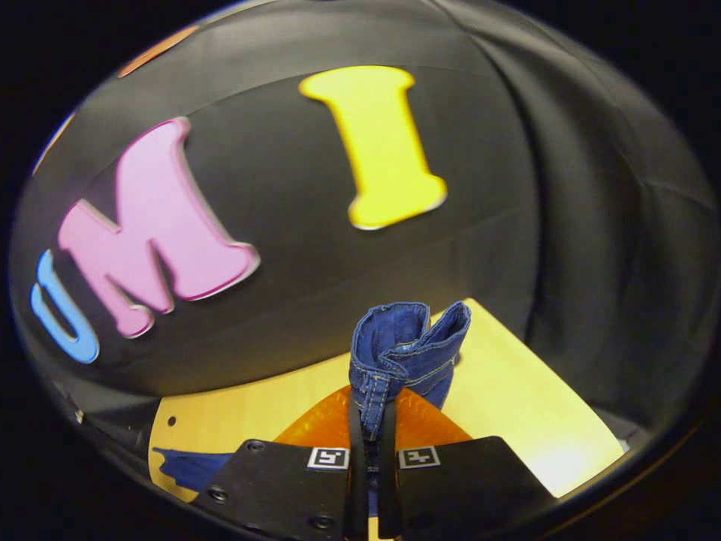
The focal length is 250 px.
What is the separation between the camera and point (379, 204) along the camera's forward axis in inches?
13.21

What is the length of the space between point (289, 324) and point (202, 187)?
306mm

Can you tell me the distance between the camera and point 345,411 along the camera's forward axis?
3.85 inches

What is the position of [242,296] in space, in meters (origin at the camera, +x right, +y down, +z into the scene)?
(-0.194, 0.047, 0.359)

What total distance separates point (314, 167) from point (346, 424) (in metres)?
0.306

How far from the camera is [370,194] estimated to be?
0.323 metres

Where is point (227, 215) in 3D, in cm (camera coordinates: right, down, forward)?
(-18.0, -8.6, 28.2)

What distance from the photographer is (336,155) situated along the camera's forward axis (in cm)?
28.0

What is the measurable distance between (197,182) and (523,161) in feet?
1.805

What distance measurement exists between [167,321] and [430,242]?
1.685 ft

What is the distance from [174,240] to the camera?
0.883ft

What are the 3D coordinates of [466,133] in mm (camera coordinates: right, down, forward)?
(166, -249, 296)

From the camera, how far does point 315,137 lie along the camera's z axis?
0.853 feet

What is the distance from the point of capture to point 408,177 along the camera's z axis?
321 millimetres

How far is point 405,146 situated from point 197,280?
38.5 centimetres

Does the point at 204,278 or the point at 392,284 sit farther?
the point at 392,284

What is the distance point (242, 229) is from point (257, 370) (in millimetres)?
378

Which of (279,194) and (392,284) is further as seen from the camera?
(392,284)

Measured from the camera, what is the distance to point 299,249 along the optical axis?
1.123 feet

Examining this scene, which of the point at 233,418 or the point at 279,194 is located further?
the point at 233,418

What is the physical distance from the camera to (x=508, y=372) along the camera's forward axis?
0.332 m
